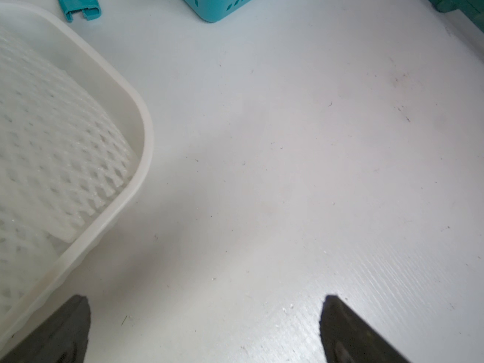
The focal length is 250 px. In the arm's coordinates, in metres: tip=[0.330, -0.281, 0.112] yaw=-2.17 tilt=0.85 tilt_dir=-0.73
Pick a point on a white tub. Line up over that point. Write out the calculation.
White tub: at (144, 130)
Spot straight below the gripper: (187, 289)
Offset right in the image ≈ -0.032 m
Offset up in the image ≈ 0.085 m
Image right, in the arm's axes = (cos(yaw), sin(yaw)) = (cos(-2.17), sin(-2.17)) = (-0.564, -0.826)
Image up, in the arm's axes = (-sin(yaw), cos(yaw)) = (0.826, -0.564)
Move = offset right × image right + offset up × image up = -0.032 × (-0.564, -0.826) + 0.085 × (0.826, -0.564) = (0.088, -0.022) m
Goal = tip + move = (0.330, -0.281) + (0.088, -0.022) = (0.418, -0.303) m
Distance to move = √(0.088² + (-0.022)²) = 0.091 m
Lined up before moving (within 0.02 m)? 0.091 ≥ 0.02, so no
